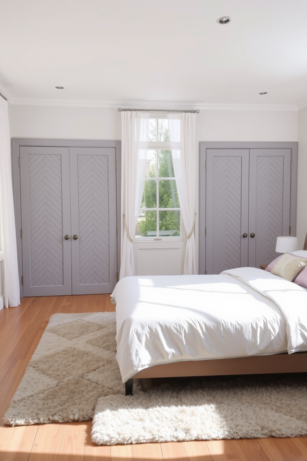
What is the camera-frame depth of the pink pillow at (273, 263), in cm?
387.3
